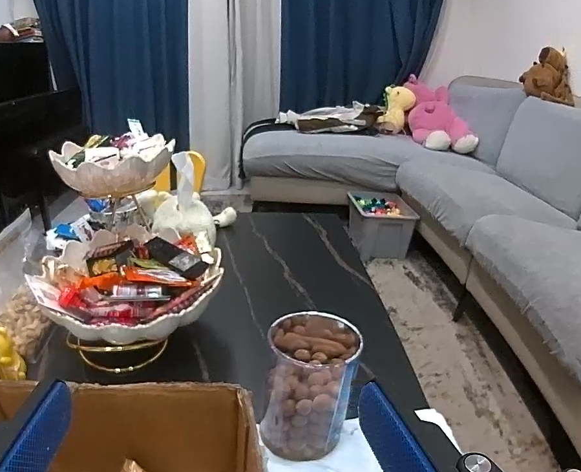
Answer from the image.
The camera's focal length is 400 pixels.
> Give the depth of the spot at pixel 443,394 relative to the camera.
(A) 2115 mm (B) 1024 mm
B
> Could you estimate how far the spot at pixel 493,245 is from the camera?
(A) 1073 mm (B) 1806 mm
A
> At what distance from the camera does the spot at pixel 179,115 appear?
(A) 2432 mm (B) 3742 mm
A
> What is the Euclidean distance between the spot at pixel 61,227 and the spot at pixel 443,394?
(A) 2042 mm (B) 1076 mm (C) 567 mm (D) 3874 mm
B
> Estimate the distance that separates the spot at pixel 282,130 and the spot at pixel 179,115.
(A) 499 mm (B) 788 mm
B
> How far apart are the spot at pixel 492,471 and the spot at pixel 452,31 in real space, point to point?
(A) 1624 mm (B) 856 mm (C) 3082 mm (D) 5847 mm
C
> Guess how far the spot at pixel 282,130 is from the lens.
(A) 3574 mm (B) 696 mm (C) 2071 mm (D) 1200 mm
C
